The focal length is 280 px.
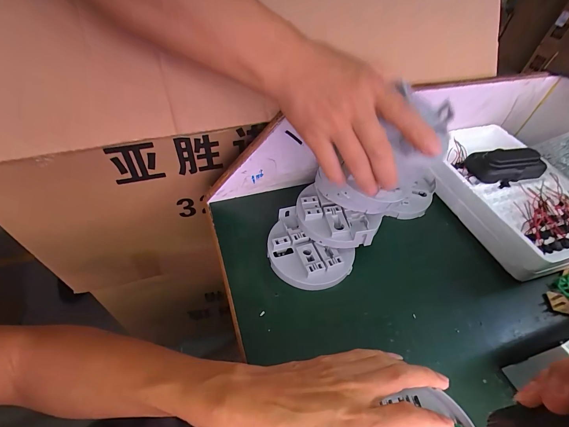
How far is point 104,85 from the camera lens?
1.023ft

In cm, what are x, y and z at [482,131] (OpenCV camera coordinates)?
(33.4, -13.9, 46.4)

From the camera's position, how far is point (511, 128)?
502mm

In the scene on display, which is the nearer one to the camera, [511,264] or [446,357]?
[446,357]

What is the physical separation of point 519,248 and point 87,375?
1.505 feet

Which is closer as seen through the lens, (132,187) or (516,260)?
(516,260)

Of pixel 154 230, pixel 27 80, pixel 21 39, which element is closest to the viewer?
pixel 21 39

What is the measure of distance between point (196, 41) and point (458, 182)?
354 mm

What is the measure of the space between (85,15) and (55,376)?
1.058 ft

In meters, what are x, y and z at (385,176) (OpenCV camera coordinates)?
(0.094, -0.034, 0.257)

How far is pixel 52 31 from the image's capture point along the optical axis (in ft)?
0.949

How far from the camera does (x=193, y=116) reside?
349 millimetres

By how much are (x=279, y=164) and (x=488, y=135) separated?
1.211ft

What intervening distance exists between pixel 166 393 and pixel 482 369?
0.919 feet

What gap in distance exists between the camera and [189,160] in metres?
0.408

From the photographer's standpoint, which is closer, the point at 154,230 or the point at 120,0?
the point at 120,0

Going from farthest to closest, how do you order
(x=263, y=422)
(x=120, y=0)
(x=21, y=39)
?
(x=21, y=39), (x=120, y=0), (x=263, y=422)

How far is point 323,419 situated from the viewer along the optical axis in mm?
195

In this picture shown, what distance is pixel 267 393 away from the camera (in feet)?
0.687

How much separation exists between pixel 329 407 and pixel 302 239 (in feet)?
0.557

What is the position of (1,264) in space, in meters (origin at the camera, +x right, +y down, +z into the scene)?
(-0.968, 0.174, 0.956)

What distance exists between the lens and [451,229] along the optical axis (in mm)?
380

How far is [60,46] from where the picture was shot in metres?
0.298
